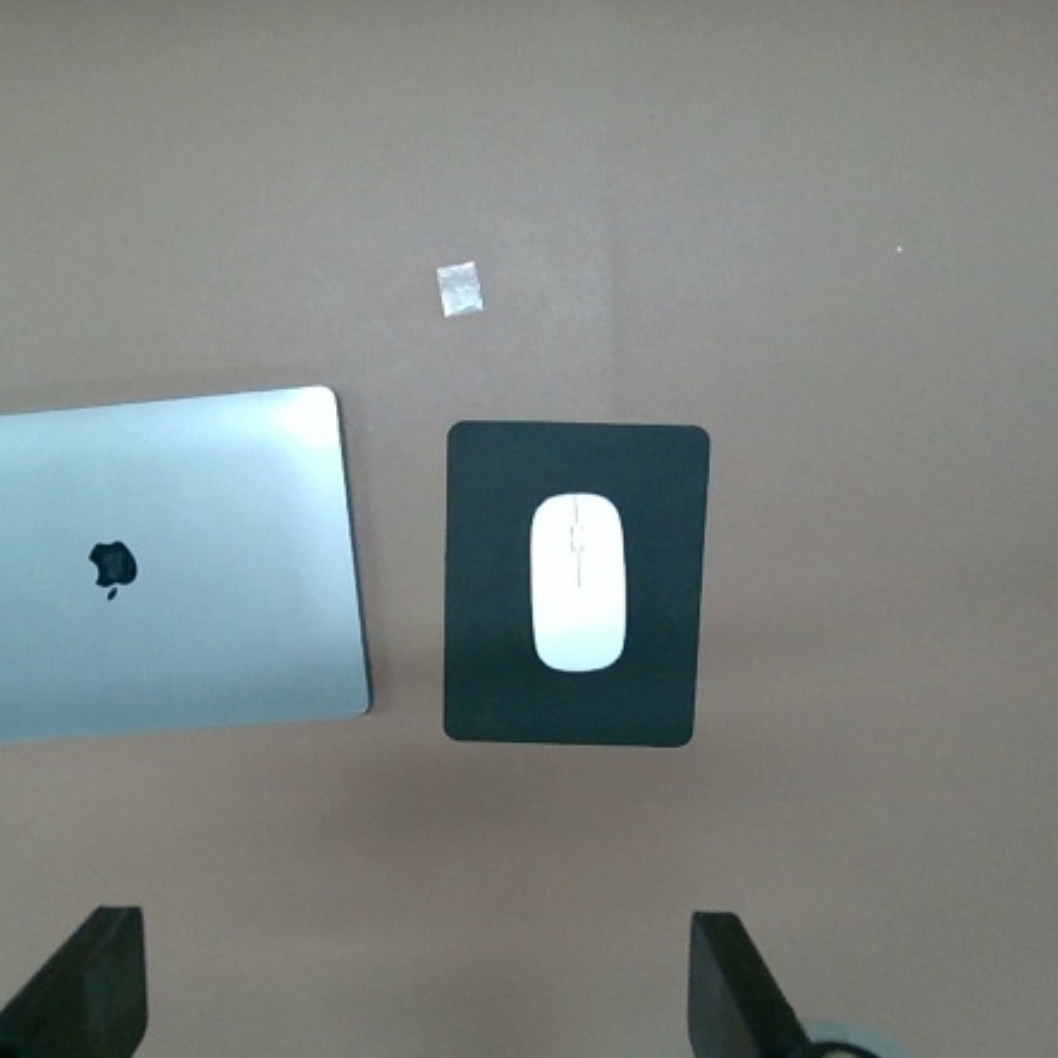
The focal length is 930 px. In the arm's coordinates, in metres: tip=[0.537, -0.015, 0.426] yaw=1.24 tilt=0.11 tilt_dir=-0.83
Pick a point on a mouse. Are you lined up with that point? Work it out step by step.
Mouse: at (576, 581)
Where the gripper would land: (496, 556)
Offset right in the picture ≈ 0.051 m
Offset up in the picture ≈ -0.016 m
Picture right, in the arm's axes = (cos(yaw), sin(yaw)) = (cos(1.24), sin(1.24)) = (0.325, 0.946)
Picture up, in the arm's axes = (-sin(yaw), cos(yaw)) = (-0.946, 0.325)
Move = offset right * picture right + offset up * picture up = 0.051 * (0.325, 0.946) + (-0.016) * (-0.946, 0.325) = (0.032, 0.043) m
Target = tip + move = (0.537, -0.015) + (0.032, 0.043) = (0.569, 0.028) m
Distance to move = sqrt(0.032^2 + 0.043^2) = 0.054 m
Lined up (within 0.02 m)? 0.054 >= 0.02, so no
